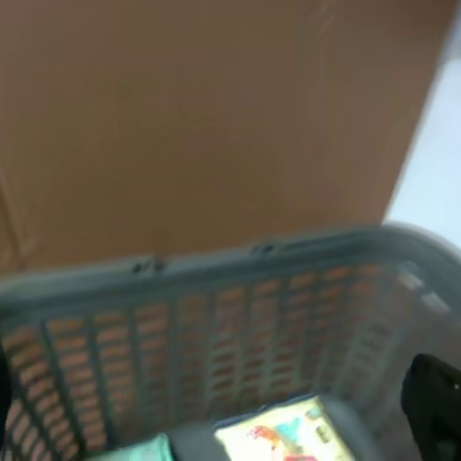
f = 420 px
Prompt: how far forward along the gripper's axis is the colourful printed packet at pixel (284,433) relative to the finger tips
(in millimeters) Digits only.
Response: 242

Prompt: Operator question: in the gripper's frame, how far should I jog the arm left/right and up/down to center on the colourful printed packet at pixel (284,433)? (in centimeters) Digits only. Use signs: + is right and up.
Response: 8.9, -33.0

